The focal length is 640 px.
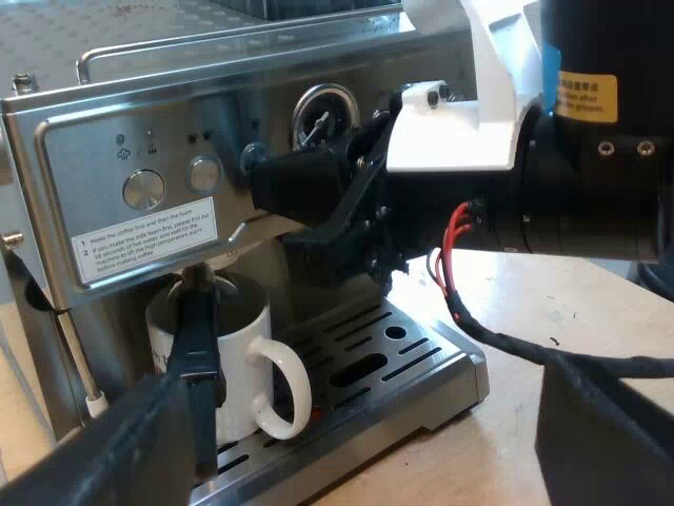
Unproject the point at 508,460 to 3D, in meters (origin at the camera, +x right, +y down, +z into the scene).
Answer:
(0.130, 0.153, 0.513)

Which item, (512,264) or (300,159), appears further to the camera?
(512,264)

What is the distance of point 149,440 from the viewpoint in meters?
0.10

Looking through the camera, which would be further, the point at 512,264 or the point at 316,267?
the point at 512,264

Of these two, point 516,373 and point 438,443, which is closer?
point 438,443

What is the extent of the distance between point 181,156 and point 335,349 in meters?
0.28

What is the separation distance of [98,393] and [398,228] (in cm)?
26.6

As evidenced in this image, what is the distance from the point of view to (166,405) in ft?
0.34

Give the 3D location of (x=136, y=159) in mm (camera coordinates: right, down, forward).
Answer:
(-92, -48, 283)

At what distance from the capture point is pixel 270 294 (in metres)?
0.52

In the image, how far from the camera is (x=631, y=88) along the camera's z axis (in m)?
0.20

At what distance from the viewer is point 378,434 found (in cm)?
47.9

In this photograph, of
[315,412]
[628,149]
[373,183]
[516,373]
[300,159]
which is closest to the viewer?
[628,149]

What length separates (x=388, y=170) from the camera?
0.25 m

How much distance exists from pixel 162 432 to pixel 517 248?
0.18m

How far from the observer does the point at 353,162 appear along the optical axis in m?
0.28

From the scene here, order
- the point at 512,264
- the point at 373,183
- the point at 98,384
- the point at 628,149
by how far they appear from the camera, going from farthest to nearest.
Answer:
the point at 512,264
the point at 98,384
the point at 373,183
the point at 628,149

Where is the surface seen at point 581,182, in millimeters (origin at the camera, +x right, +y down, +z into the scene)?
(81, -30, 221)

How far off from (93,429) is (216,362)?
21.6cm

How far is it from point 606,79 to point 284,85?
16.6 centimetres

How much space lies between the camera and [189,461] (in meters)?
0.12

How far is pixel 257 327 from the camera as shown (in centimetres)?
41.2

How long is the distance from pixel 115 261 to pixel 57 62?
91mm
